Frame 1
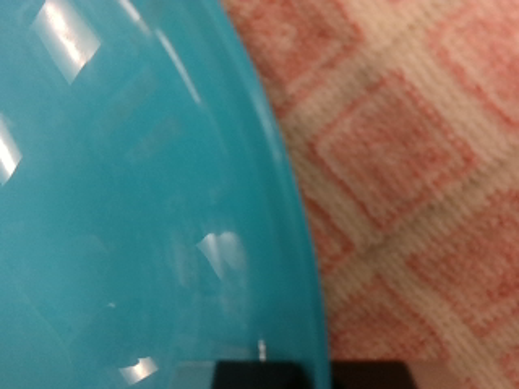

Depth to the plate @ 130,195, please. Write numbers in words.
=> eighty millimetres
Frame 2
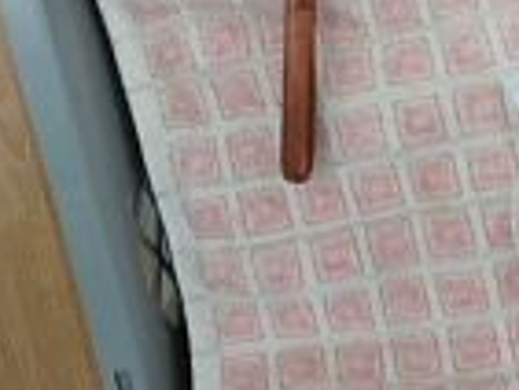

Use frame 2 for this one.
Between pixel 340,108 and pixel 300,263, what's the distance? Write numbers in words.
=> sixty-one millimetres
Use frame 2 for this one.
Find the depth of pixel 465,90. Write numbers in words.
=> three hundred ninety-nine millimetres
